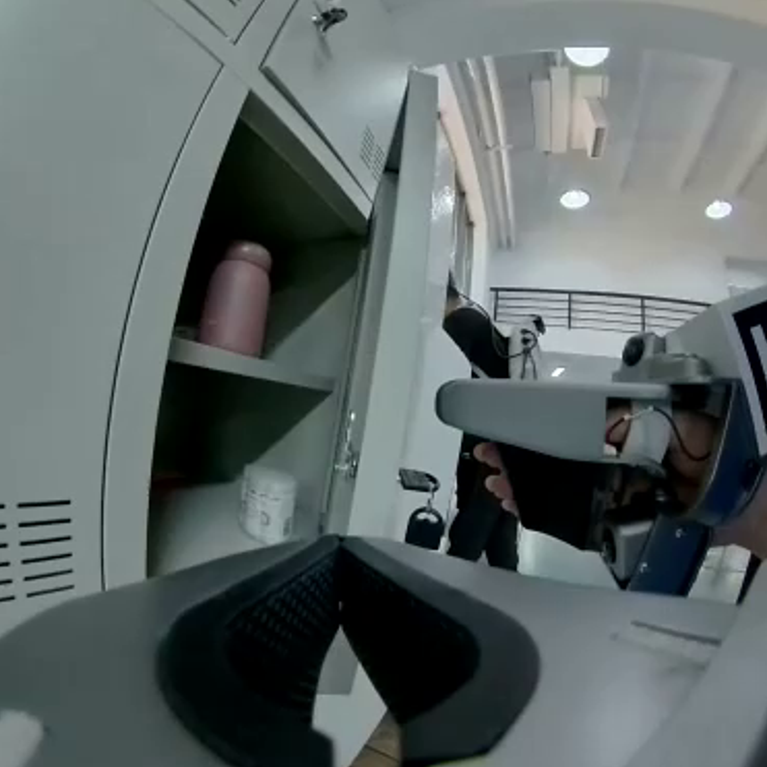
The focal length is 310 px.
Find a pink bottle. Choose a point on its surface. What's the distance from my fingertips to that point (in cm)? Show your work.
Where the fingertips would meet: at (363, 532), depth: about 11.0 cm
Pink bottle: at (232, 298), depth: about 33.2 cm
Ahead = object depth - fingertip depth = 33.2 - 11.0 = 22.2 cm
Right of the fingertips: about -13.0 cm
Down from the fingertips: about -15.5 cm
Total distance = sqrt(ahead^2 + right^2 + down^2) = sqrt(22.2^2 + (-13.0)^2 + (-15.5)^2) = 30.0 cm
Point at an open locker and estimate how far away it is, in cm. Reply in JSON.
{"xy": [267, 404], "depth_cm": 49.2}
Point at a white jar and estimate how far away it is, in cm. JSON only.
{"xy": [267, 501], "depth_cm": 34.8}
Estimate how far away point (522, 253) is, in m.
5.733
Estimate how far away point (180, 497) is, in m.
0.421
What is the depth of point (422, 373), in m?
0.462
